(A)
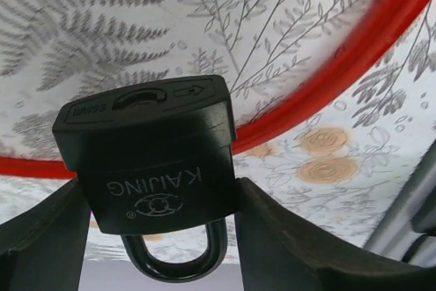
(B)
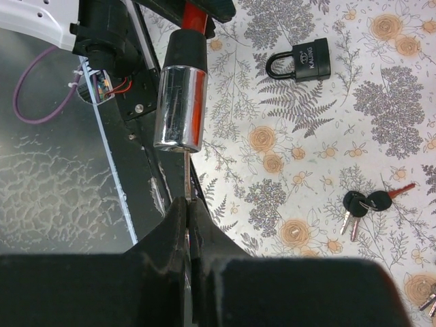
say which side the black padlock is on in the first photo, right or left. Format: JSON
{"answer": "left"}

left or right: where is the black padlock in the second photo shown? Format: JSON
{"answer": "right"}

